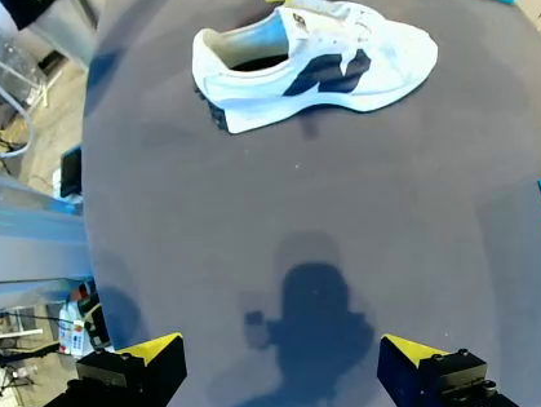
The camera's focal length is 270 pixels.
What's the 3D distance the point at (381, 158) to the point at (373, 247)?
100mm.
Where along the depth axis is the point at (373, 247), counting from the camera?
269mm.
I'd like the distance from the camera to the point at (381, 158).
286mm.
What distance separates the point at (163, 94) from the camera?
347mm.
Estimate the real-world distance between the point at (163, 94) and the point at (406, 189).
340mm.
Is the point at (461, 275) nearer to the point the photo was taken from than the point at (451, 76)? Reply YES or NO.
YES.
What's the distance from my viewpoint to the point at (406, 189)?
275mm.
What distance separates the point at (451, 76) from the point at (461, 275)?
271mm.
